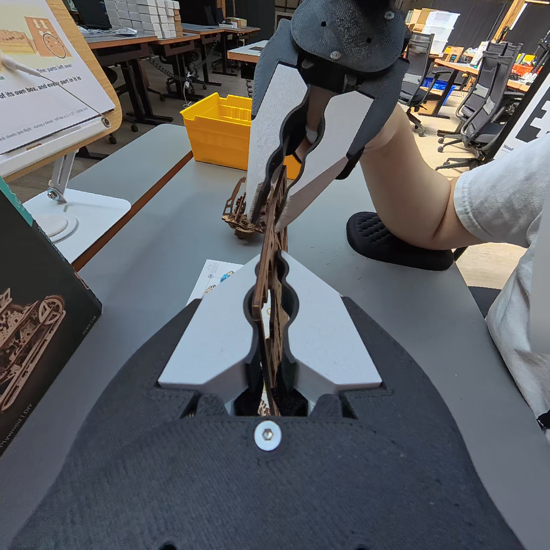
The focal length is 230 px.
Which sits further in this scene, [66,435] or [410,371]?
[66,435]

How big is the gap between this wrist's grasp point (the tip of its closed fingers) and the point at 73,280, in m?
0.218

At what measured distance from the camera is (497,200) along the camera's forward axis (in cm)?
28.4

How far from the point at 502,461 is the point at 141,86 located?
12.220 feet

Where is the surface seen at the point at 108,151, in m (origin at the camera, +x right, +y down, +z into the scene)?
(-1.606, -1.186, 2.224)

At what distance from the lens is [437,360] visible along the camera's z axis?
0.285 meters

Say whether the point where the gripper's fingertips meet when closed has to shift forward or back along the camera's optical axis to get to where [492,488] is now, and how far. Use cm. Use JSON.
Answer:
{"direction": "forward", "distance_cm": 5.5}

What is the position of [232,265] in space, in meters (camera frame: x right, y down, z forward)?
(-0.066, -0.014, 0.355)

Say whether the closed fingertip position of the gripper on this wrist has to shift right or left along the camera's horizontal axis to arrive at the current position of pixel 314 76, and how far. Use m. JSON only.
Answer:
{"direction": "right", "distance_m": 0.027}

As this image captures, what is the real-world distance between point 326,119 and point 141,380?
165 millimetres

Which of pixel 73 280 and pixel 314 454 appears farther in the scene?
pixel 73 280

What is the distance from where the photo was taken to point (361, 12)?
0.474 feet

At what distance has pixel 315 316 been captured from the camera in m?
0.086

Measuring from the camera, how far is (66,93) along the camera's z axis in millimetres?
287

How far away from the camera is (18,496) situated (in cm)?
17.7

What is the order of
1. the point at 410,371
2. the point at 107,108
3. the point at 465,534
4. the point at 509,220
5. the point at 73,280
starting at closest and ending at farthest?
1. the point at 465,534
2. the point at 410,371
3. the point at 73,280
4. the point at 509,220
5. the point at 107,108

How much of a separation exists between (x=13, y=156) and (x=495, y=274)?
2.112m

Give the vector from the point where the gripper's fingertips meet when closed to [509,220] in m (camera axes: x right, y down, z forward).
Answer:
(0.290, -0.053, 0.132)

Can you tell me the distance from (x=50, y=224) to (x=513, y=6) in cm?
778.8

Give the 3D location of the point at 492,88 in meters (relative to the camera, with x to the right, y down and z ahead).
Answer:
(1.900, -1.625, 2.013)

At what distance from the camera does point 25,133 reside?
9.70 inches

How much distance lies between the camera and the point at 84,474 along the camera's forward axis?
48mm

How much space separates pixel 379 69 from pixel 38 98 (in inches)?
14.16

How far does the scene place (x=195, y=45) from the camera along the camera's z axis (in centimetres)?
317.2

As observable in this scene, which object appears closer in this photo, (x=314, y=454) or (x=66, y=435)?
(x=314, y=454)

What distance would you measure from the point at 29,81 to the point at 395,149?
42.3 cm

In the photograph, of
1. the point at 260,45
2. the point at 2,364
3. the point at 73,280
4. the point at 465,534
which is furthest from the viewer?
the point at 260,45
